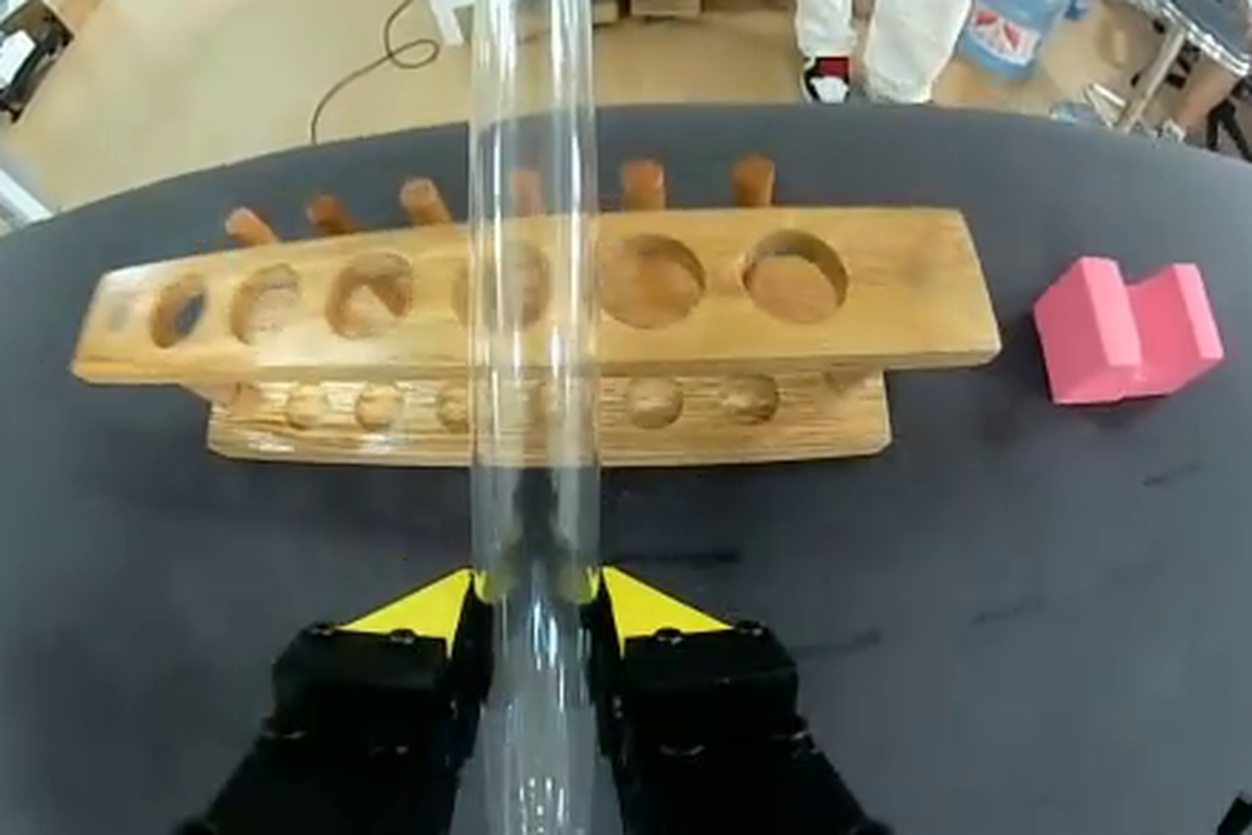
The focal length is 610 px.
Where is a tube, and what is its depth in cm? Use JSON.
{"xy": [530, 284], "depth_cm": 9.6}
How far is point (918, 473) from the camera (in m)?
0.172
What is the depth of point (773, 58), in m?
1.243
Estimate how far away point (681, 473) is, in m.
0.187
